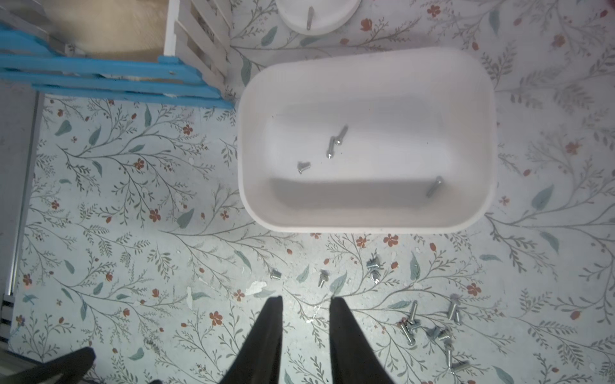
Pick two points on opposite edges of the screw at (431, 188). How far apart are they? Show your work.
Real size ≈ 2.7 cm
Edges: (426, 195), (441, 177)
Size in the image = √((441 − 426)² + (195 − 177)²) = 23 px
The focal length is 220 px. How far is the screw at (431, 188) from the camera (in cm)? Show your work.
Distance from the camera = focal length × real size / size in the image = 220 × 2.7 / 23 = 25.8 cm
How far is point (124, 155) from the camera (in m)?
0.331
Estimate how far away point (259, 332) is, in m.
0.072
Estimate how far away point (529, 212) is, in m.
0.247
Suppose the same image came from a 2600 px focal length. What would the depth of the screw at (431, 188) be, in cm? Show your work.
Distance from the camera = focal length × real size / size in the image = 2600 × 2.7 / 23 = 305.2 cm
